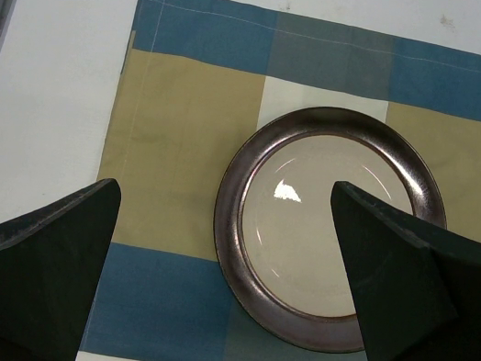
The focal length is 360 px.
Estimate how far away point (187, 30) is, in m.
0.381
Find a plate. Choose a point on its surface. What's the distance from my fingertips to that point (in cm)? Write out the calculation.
Where the fingertips would meet: pixel (225, 187), depth ~ 14.9 cm
Plate: pixel (317, 223), depth ~ 34.8 cm
Forward = object depth - fingertip depth = 34.8 - 14.9 = 19.9 cm
Right of the fingertips ~ 8.2 cm
Down from the fingertips ~ 5.8 cm
Total distance = sqrt(forward**2 + right**2 + down**2) = sqrt(19.9**2 + 8.2**2 + 5.8**2) = 22.3 cm
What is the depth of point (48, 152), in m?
0.344
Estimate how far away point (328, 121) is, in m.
0.353
